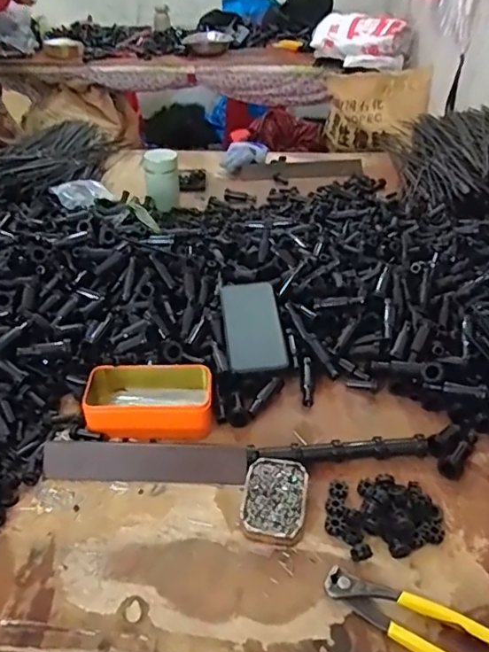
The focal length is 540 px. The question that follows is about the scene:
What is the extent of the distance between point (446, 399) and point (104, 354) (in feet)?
1.344

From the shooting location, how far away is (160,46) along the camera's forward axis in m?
2.292

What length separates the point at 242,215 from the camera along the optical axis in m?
1.033

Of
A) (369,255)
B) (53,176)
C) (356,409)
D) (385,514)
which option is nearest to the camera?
(385,514)

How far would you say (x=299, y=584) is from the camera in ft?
1.580

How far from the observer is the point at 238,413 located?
62.4cm

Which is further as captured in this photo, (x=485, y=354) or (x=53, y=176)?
(x=53, y=176)

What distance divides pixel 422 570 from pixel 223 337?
352 mm

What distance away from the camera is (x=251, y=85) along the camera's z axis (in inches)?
87.52

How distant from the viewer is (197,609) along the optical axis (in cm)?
45.6

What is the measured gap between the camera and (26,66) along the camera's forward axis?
228.5 cm

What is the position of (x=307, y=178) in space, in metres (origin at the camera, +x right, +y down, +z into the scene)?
(0.132, -0.312, 1.174)

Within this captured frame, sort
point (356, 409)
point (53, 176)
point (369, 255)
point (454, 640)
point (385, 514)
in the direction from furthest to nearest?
1. point (53, 176)
2. point (369, 255)
3. point (356, 409)
4. point (385, 514)
5. point (454, 640)

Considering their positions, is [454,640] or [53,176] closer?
[454,640]

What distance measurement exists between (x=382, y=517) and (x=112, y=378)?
0.340 metres

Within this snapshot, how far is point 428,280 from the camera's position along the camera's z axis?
0.751 meters

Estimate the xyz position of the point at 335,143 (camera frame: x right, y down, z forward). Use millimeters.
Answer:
(329, -666, 2042)

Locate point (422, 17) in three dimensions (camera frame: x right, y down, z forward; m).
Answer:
(0.655, -1.145, 2.108)

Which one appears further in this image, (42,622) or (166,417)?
(166,417)

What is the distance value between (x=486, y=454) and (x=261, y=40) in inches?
86.35

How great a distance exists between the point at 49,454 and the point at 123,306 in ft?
0.831

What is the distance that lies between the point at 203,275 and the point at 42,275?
231mm

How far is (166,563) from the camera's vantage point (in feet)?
1.619
